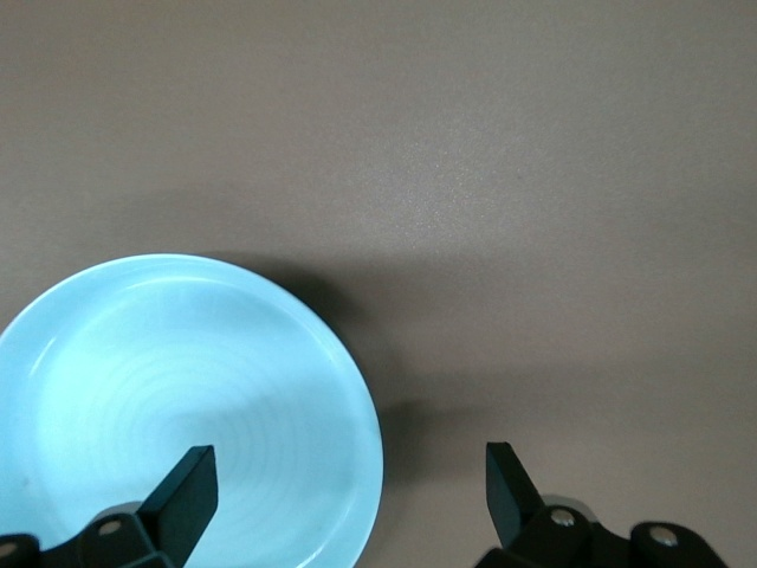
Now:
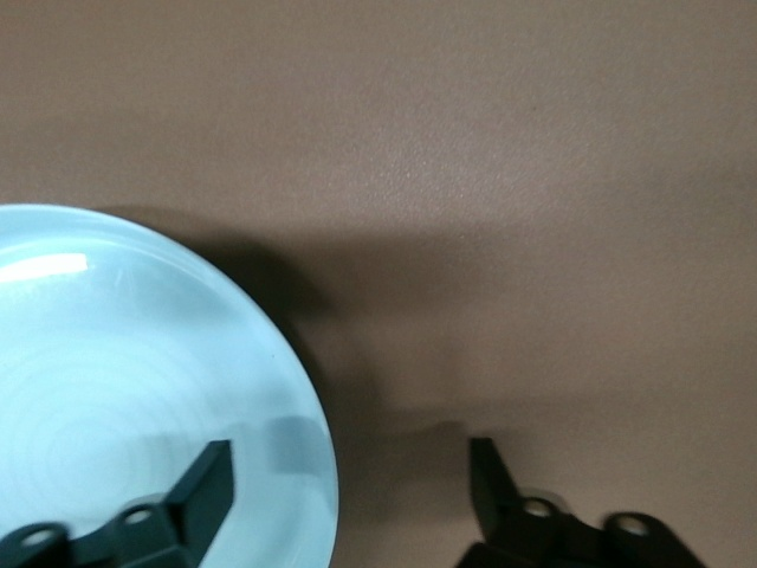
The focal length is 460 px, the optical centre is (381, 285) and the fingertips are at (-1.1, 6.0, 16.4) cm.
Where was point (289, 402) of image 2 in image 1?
[343, 393]
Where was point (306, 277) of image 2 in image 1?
[353, 298]
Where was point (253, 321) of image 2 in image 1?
[317, 332]
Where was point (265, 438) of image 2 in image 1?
[324, 419]
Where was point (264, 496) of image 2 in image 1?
[322, 465]
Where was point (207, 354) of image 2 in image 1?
[279, 357]
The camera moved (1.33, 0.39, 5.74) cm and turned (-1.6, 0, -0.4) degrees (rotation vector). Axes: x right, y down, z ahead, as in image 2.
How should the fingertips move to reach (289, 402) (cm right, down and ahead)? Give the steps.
Same point in image 1: (343, 393)
Lens distortion: small
Without the rotation = (343, 393) rotated by (1.6, 0, 0.4) degrees = (343, 379)
Shift in x = 343 - 289 = 54 px
Pixels from centre = 343 - 381 = -38 px
Depth = (focal length * move right - pixels from centre * move ahead) / shift = (460 * 1.33 - (-38) * 5.74) / 54 = (611.8 - (-218.12)) / 54 = 829.92 / 54 = 15.4 cm
Right of the camera = (x - centre x) * depth / focal length = (289 - 381) * 15.4 / 460 = -3.1 cm
Down from the camera = (y - centre y) * depth / focal length = (402 - 285) * 15.4 / 460 = 3.9 cm
Offset = (right, down, depth) - fingertips = (-3.1, 3.9, 15.4) - (-1.1, 6.0, 16.4) = (-2.0, -2.1, -1.0) cm
Is that point where the fingertips would close? no
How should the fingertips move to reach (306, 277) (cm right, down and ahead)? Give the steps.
Same point in image 1: (353, 298)
Lens distortion: small
Without the rotation = (353, 298) rotated by (1.6, 0, 0.4) degrees = (353, 285)
Shift in x = 353 - 306 = 47 px
Pixels from centre = 353 - 381 = -28 px
Depth = (focal length * move right - pixels from centre * move ahead) / shift = (460 * 1.33 - (-28) * 5.74) / 47 = (611.8 - (-160.72)) / 47 = 772.52 / 47 = 16.4 cm
Right of the camera = (x - centre x) * depth / focal length = (306 - 381) * 16.4 / 460 = -2.7 cm
Down from the camera = (y - centre y) * depth / focal length = (277 - 285) * 16.4 / 460 = -0.3 cm
Offset = (right, down, depth) - fingertips = (-2.7, -0.3, 16.4) - (-1.1, 6.0, 16.4) = (-1.6, -6.3, 0.0) cm
Is that point where the fingertips would close? no
